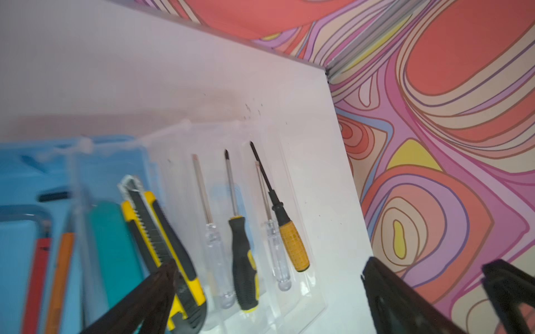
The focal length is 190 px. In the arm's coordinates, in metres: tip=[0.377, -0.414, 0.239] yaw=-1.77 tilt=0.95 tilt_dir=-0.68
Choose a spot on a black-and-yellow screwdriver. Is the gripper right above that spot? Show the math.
Black-and-yellow screwdriver: pixel (244, 267)
Going straight down, the gripper lands at: (182, 248)
Gap right in the image ≈ 0.035 m
Gap up in the image ≈ -0.011 m
Image right, in the arm's axes = (cos(yaw), sin(yaw)) = (cos(-1.77), sin(-1.77)) = (-0.198, -0.980)
Image up, in the arm's axes = (-sin(yaw), cos(yaw)) = (0.980, -0.198)
Move = gap right × image right + gap up × image up = 0.035 × (-0.198, -0.980) + (-0.011) × (0.980, -0.198) = (-0.018, -0.032) m
New position = tip + move = (0.377, -0.414) + (-0.018, -0.032) = (0.359, -0.446) m
Length of the move = √((-0.018)² + (-0.032)²) = 0.037 m
Lined up (within 0.02 m)? 0.037 ≥ 0.02, so no
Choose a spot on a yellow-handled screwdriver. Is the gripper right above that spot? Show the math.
Yellow-handled screwdriver: pixel (292, 241)
Going straight down, the gripper lands at: (182, 248)
Gap right in the image ≈ 0.099 m
Gap up in the image ≈ 0.010 m
Image right, in the arm's axes = (cos(yaw), sin(yaw)) = (cos(-1.77), sin(-1.77)) = (-0.198, -0.980)
Image up, in the arm's axes = (-sin(yaw), cos(yaw)) = (0.980, -0.198)
Move = gap right × image right + gap up × image up = 0.099 × (-0.198, -0.980) + 0.010 × (0.980, -0.198) = (-0.010, -0.099) m
New position = tip + move = (0.377, -0.414) + (-0.010, -0.099) = (0.367, -0.513) m
Length of the move = √((-0.010)² + (-0.099)²) = 0.100 m
Lined up (within 0.02 m)? 0.100 ≥ 0.02, so no
